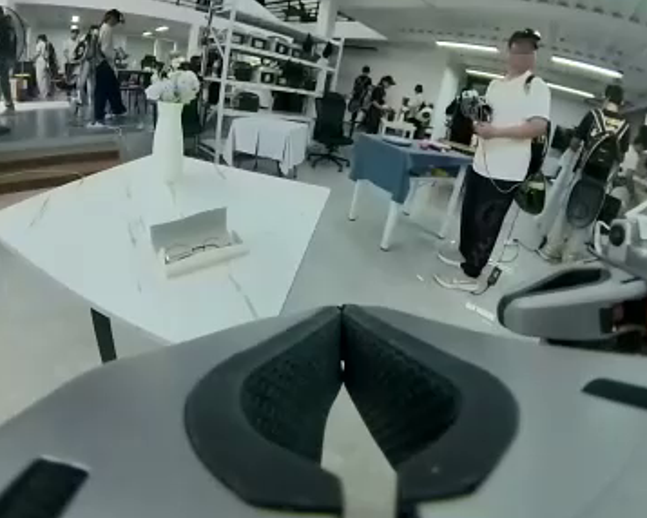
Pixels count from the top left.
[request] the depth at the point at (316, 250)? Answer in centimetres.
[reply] 199.6
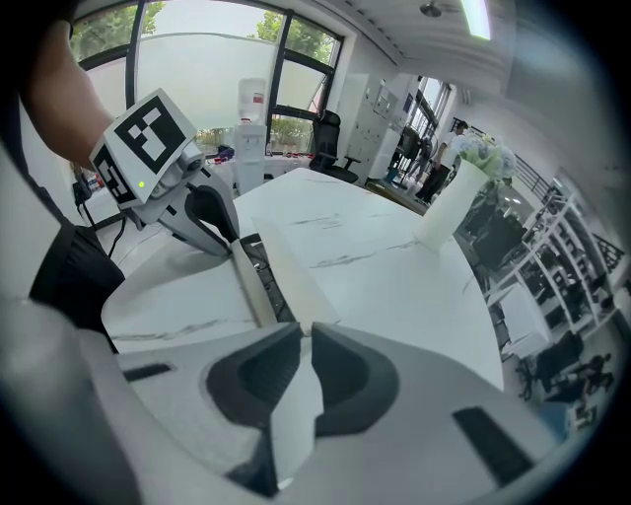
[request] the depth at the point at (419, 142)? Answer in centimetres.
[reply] 270.5
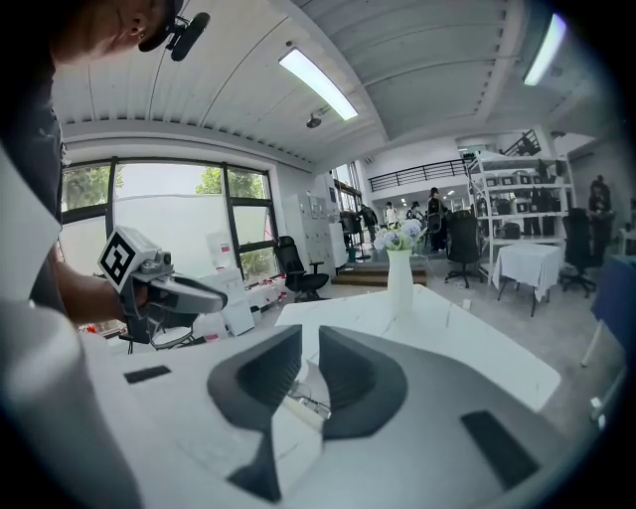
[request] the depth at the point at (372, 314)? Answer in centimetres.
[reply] 51.6
